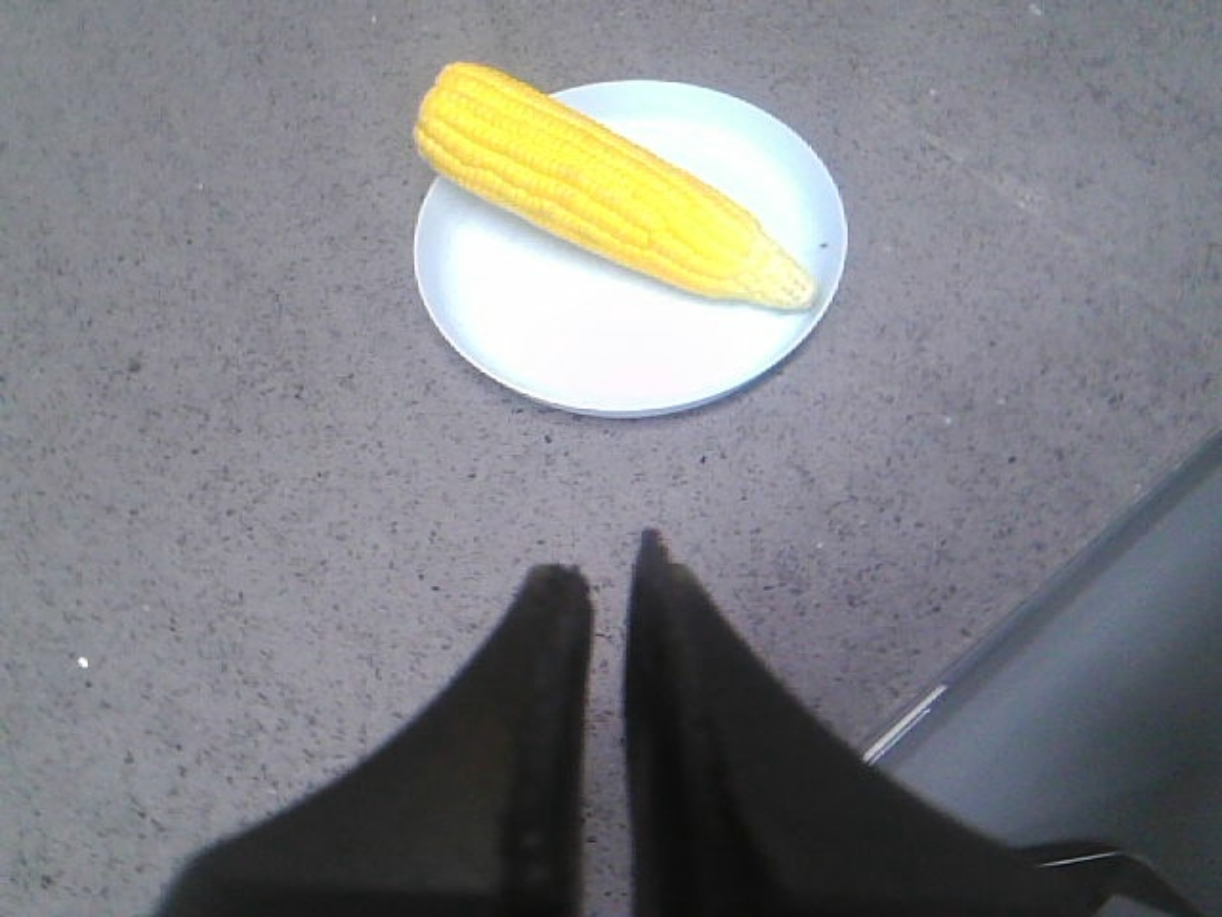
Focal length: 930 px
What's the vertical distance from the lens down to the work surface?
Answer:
31.9cm.
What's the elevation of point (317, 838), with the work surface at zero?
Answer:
25.4cm.
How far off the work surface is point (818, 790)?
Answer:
24.3cm.
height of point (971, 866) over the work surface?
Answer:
25.1cm.
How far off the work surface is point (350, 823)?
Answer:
25.2cm.
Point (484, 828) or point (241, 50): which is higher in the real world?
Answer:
Point (484, 828).
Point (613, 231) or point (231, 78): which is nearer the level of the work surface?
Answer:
Point (231, 78).
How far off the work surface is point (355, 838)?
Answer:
25.4cm.
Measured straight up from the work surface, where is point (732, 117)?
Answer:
1.7cm.
